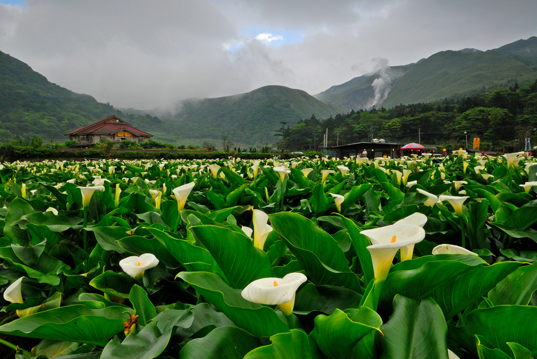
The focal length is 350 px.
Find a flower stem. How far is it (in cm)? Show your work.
Position in the image: (84, 229)
Endpoints: (85, 207), (85, 251)
Span in the image = 251 − 207 = 44 px
True span ≈ 21.0 cm
Distance = focal length × true span ÷ span in the image = 350 × 21.0 ÷ 44 = 167.0 cm
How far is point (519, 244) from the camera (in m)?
1.656
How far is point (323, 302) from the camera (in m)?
1.519
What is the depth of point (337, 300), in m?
1.518
